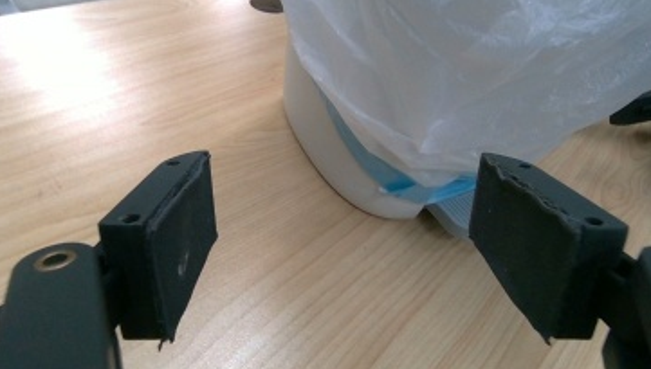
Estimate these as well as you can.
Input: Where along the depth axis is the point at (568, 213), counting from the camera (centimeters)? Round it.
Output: 8 cm from the camera.
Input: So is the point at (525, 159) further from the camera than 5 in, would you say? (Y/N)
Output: Y.
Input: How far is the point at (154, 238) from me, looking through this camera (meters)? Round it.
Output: It's about 0.07 m away.
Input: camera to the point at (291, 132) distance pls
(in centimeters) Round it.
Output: The point at (291, 132) sits about 32 cm away.
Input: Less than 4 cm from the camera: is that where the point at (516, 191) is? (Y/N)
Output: N.
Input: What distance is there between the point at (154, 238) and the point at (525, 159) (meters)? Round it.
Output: It comes to 0.19 m.
